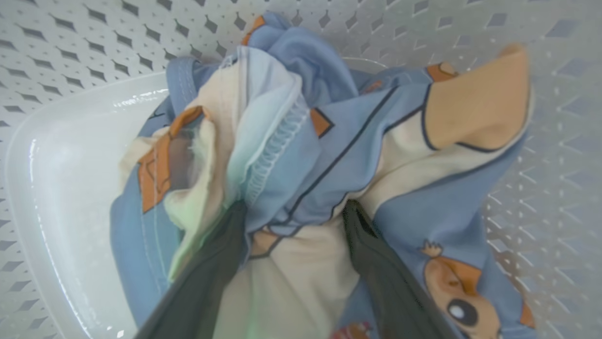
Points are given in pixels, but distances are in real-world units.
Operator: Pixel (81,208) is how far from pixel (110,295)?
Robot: 2.1 inches
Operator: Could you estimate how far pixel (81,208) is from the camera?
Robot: 5.1 inches
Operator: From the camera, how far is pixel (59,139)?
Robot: 4.7 inches
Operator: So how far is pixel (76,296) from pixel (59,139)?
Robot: 3.5 inches
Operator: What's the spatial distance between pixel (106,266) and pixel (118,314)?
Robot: 1.2 inches
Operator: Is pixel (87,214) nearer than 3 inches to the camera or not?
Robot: no
